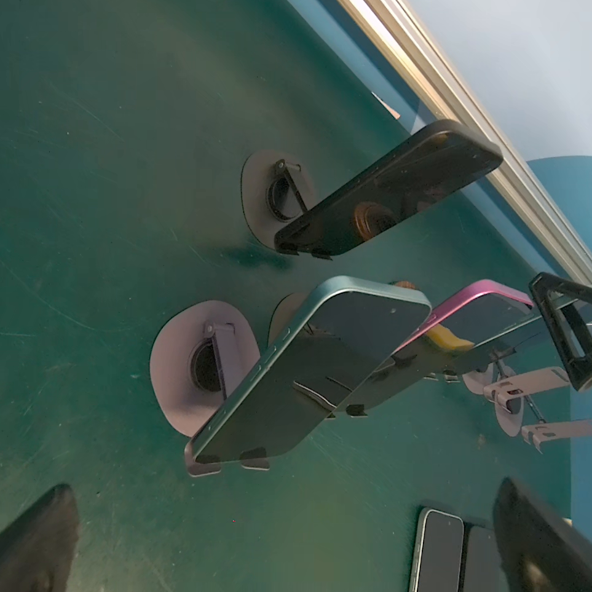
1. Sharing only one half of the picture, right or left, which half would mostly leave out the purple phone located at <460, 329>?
Left.
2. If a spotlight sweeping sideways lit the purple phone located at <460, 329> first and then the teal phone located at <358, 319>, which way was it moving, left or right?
Left.
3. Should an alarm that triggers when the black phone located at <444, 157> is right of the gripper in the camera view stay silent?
No.
